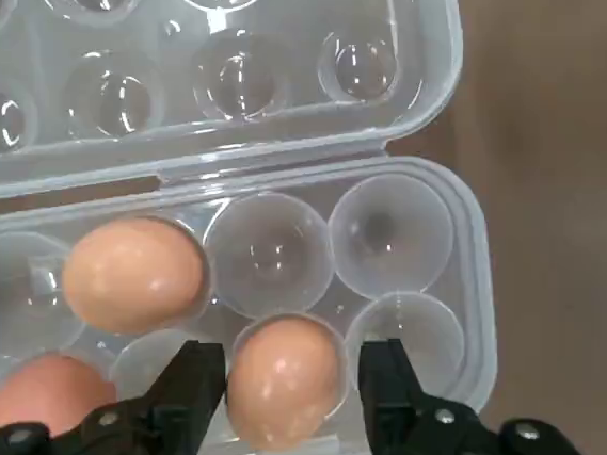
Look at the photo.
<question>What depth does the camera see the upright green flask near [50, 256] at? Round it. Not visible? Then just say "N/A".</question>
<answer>N/A</answer>
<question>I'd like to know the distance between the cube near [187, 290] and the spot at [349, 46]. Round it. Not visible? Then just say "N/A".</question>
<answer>N/A</answer>
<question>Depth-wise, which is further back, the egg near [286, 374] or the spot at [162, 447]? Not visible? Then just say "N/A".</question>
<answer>Looks like the egg near [286, 374].</answer>
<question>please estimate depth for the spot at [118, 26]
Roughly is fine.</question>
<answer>Looks like 158 mm.</answer>
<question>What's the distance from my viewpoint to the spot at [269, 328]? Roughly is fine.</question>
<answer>155 mm, roughly.</answer>
